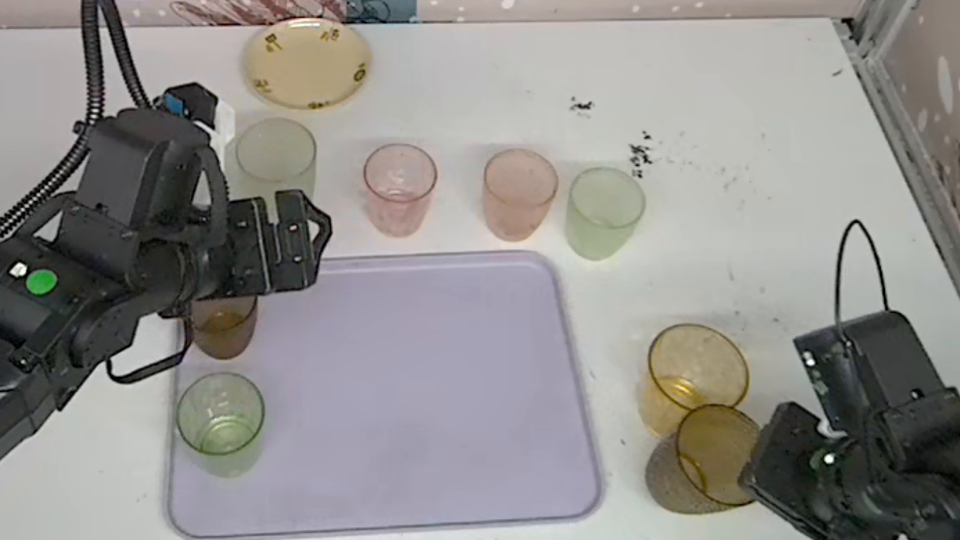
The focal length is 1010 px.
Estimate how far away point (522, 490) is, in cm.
87.1
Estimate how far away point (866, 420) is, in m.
0.59
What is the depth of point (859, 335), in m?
0.58
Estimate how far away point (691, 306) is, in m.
0.99
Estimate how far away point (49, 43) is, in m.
1.23
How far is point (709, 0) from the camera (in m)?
1.24
